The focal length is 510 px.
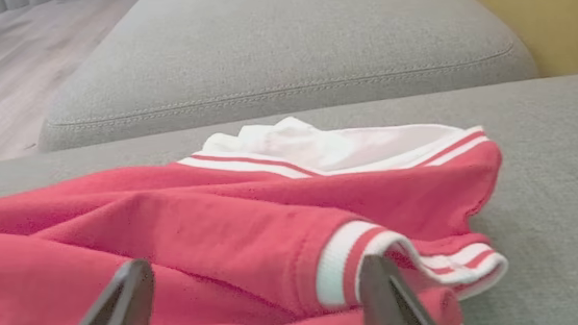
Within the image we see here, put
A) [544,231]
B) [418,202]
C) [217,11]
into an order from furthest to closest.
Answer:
[217,11], [544,231], [418,202]

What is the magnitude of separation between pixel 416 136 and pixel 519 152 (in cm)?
7.4

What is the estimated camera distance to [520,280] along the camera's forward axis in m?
0.191

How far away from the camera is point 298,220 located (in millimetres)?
157

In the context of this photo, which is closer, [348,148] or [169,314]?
[169,314]

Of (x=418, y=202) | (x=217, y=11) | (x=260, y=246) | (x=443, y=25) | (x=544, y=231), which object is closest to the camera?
(x=260, y=246)

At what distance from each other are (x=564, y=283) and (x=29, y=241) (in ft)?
0.626

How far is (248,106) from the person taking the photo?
0.539 m

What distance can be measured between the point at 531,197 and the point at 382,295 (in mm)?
170

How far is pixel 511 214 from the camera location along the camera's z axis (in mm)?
227

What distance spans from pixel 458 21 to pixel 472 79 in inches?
3.72

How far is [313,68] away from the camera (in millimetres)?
546

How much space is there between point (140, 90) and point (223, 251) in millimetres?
438

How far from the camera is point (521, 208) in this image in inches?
9.04

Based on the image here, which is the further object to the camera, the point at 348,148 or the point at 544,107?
the point at 544,107

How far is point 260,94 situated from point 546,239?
36.7cm

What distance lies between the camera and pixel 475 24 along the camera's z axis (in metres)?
0.587

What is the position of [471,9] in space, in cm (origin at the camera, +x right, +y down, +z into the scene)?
(20.7, -17.2, 63.2)

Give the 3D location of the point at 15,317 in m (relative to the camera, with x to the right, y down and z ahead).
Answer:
(-0.091, 0.051, 0.159)

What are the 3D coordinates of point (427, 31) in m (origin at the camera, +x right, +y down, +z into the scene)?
(0.143, -0.134, 0.572)

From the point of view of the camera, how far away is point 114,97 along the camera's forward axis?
0.561 meters

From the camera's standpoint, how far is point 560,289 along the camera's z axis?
0.186 metres

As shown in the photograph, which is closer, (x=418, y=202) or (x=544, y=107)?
(x=418, y=202)
